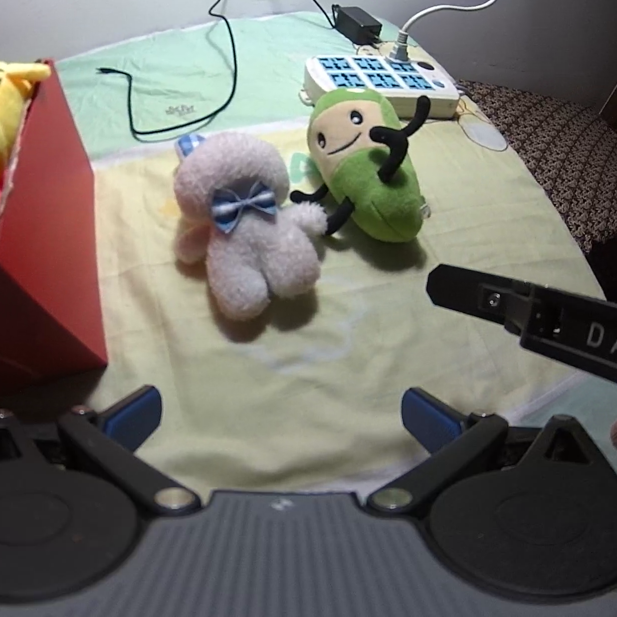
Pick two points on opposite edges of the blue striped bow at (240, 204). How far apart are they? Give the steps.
Actual size ≈ 4.1 cm
Endpoints: (211, 216), (273, 192)
Size in pixels = sqrt((273 - 211)^2 + (216 - 192)^2) = 66 px
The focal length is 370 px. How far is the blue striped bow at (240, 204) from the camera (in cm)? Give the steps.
Distance = focal length * actual size / size in pixels = 370 * 4.1 / 66 = 23.0 cm
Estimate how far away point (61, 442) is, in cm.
8.1
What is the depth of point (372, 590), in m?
0.038
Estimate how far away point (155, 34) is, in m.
0.439
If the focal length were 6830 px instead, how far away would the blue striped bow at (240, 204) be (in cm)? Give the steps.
Distance = focal length * actual size / size in pixels = 6830 * 4.1 / 66 = 424.3 cm
